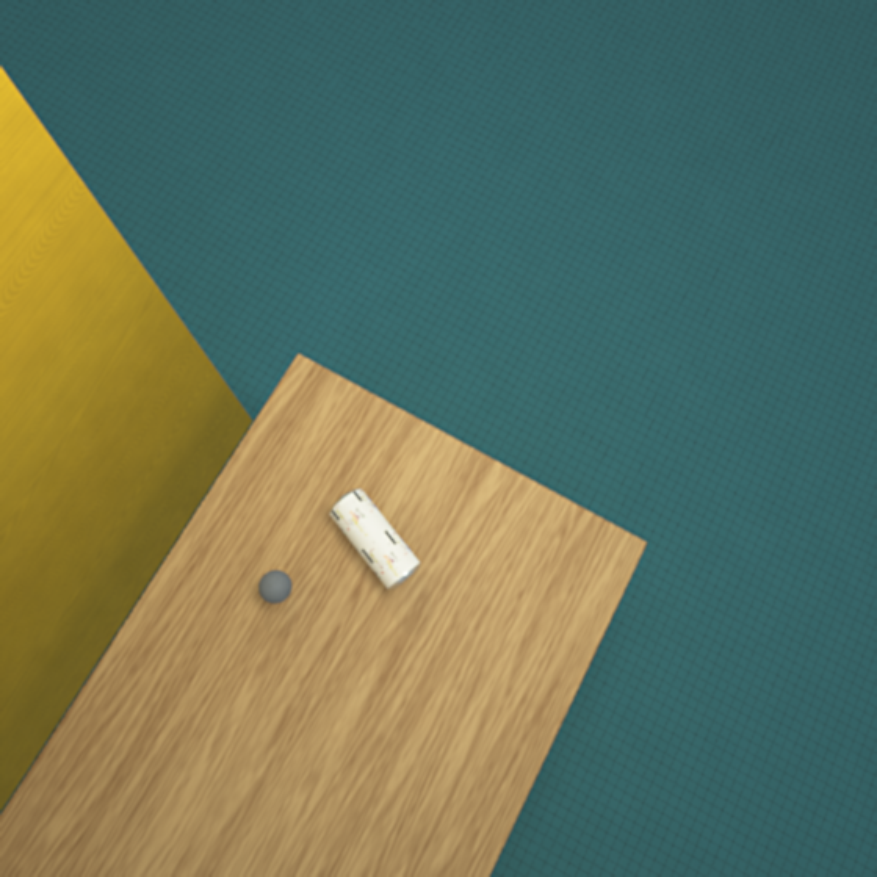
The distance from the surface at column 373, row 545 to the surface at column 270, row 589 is 14.1 cm.
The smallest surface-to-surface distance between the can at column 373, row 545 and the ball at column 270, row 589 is 9.0 cm.
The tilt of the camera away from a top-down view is 15 degrees.
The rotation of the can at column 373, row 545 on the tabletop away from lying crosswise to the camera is 51 degrees.
